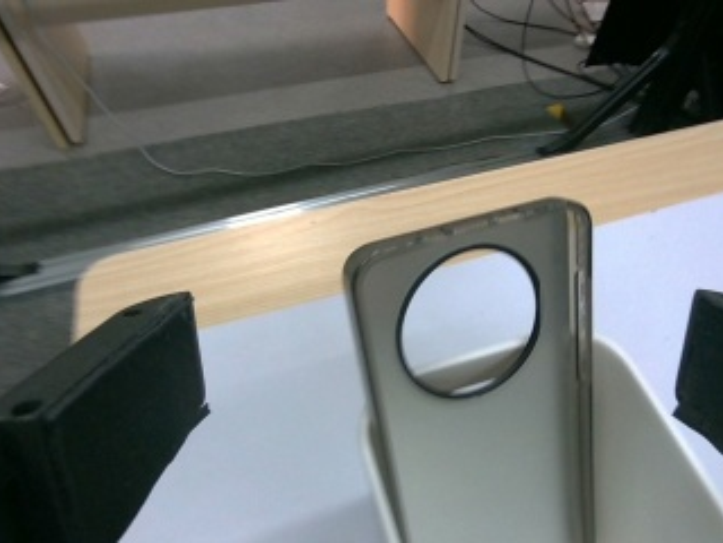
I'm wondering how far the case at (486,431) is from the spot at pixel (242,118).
5.2 feet.
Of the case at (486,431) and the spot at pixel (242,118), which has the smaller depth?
The case at (486,431).
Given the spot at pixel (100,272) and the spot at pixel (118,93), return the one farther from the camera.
The spot at pixel (118,93).
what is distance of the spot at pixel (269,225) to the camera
1.2 feet.
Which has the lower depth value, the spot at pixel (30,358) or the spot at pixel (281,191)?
The spot at pixel (30,358).
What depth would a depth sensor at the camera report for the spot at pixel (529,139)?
4.9 feet.
